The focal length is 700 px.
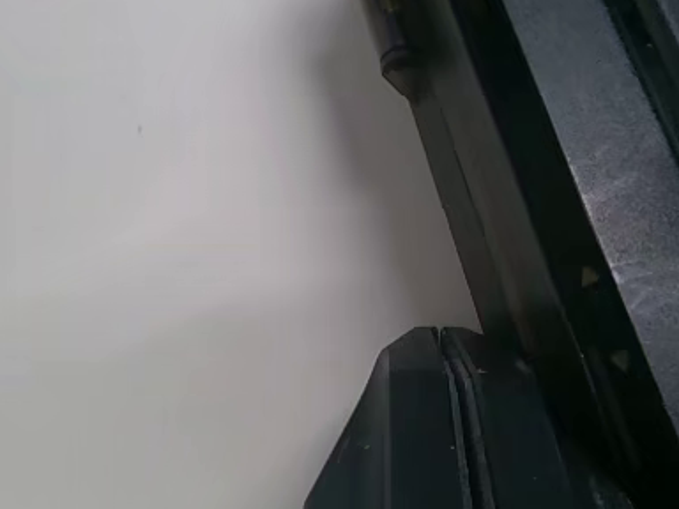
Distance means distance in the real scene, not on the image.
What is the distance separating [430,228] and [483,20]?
3.4 centimetres

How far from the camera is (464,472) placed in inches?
2.45

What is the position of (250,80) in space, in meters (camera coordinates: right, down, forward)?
(-0.015, -0.029, 0.120)

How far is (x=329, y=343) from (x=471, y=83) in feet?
0.136

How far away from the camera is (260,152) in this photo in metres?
0.115

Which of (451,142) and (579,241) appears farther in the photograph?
(451,142)

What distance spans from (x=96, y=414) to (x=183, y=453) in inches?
0.54

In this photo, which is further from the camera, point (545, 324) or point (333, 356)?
point (333, 356)

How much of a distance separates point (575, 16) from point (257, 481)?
7.2 cm

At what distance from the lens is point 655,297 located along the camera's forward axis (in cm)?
6.8

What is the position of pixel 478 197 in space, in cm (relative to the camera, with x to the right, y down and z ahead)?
(1.8, -0.7, 9.1)

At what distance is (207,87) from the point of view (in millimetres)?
119

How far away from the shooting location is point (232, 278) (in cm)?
10.6

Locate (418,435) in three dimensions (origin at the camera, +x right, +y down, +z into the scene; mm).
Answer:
(8, 17, 66)

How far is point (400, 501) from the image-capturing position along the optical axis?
0.193ft

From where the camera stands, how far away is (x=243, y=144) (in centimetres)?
11.5

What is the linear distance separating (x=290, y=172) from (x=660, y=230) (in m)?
0.060

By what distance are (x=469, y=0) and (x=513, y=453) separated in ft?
0.182

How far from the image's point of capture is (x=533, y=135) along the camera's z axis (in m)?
0.078

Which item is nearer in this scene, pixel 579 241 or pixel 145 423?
pixel 579 241

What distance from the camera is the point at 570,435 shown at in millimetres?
70
